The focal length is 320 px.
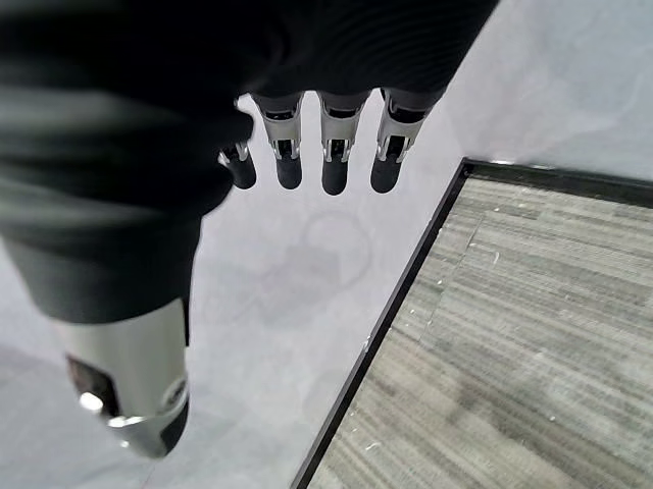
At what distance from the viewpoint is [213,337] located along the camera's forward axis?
0.397 metres

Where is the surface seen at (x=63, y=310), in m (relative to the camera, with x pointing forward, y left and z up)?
(0.060, 0.046, -0.009)

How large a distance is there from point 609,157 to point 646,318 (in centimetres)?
24.6

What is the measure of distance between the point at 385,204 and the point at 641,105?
0.341 meters

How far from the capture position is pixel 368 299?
592 millimetres

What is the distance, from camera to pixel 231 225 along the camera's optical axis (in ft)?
1.182

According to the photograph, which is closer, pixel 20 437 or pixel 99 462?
pixel 20 437

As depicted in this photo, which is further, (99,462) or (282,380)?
(282,380)

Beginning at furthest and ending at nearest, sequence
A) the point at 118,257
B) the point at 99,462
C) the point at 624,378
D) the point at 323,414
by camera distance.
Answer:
the point at 323,414
the point at 624,378
the point at 99,462
the point at 118,257

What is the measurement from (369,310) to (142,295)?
569 millimetres

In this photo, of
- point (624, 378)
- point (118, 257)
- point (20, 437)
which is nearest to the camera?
point (118, 257)

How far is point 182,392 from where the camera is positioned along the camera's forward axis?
0.084 metres

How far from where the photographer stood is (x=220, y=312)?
0.390m

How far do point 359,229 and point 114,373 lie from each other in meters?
0.465

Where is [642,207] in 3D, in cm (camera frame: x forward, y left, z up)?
(51.1, -53.2, 8.5)

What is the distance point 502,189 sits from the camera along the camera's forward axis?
64.1 cm

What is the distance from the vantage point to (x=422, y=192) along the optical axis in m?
0.592

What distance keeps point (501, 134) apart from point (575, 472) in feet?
1.750

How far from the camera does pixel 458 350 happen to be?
0.585 metres

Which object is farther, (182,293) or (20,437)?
(20,437)

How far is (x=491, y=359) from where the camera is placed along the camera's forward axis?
0.553 m

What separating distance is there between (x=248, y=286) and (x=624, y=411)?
548 millimetres

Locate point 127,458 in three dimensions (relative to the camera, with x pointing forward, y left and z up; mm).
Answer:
(372, 213, -230)
